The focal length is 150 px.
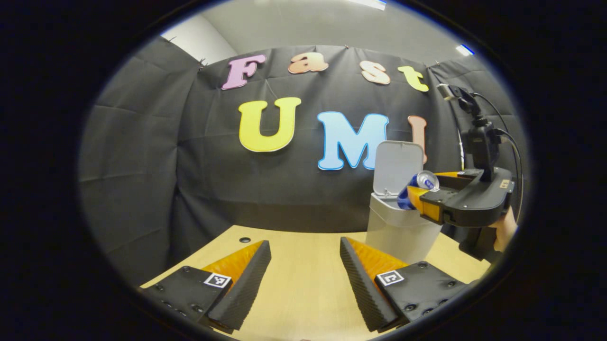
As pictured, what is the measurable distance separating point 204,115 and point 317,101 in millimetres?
709

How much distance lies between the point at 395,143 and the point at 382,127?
302mm

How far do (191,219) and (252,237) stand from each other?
54.2cm

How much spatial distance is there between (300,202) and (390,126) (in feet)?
2.212

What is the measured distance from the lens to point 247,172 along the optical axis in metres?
0.760

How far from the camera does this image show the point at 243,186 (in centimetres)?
77.1

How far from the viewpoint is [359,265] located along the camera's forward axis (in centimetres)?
8.5

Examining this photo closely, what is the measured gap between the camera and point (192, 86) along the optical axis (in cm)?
73.8

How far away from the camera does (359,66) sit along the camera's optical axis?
658 mm

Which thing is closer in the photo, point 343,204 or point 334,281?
point 334,281

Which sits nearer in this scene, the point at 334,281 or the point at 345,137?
the point at 334,281

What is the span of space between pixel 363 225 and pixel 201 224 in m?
1.041

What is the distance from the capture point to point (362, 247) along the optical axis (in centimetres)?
11.4

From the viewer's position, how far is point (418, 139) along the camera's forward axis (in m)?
0.666

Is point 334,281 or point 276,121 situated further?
point 276,121

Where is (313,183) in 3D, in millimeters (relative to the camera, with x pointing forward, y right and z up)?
(747, 53, -43)

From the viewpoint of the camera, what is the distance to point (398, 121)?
2.238 feet

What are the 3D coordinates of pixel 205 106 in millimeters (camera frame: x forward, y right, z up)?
(748, -640, 519)

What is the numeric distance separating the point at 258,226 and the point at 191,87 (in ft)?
4.141

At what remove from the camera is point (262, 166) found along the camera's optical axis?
29.60 inches

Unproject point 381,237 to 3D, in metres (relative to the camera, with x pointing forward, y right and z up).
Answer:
(0.364, 0.231, -0.202)
